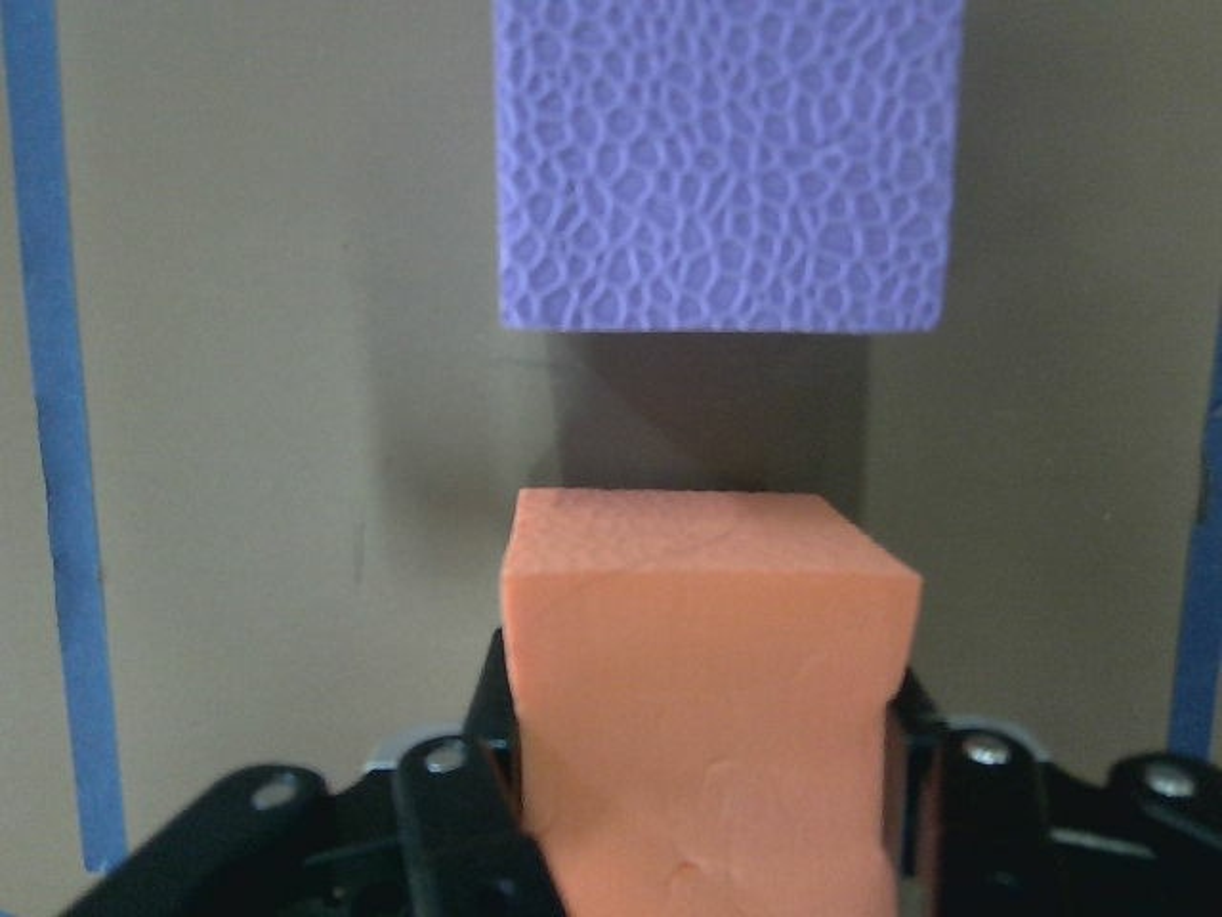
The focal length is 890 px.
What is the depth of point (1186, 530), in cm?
19.1
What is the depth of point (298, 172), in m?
0.176
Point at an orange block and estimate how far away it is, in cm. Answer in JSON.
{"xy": [707, 644], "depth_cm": 12.6}
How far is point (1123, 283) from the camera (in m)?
0.182
